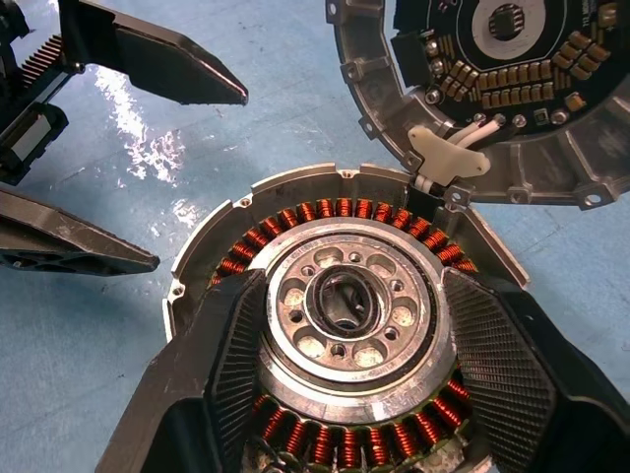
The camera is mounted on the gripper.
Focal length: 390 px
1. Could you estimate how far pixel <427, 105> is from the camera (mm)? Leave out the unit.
109
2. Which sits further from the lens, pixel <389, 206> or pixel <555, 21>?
pixel <389, 206>
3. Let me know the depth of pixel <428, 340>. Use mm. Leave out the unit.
96
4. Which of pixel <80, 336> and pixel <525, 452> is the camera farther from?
pixel <80, 336>
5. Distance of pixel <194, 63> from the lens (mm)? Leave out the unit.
139
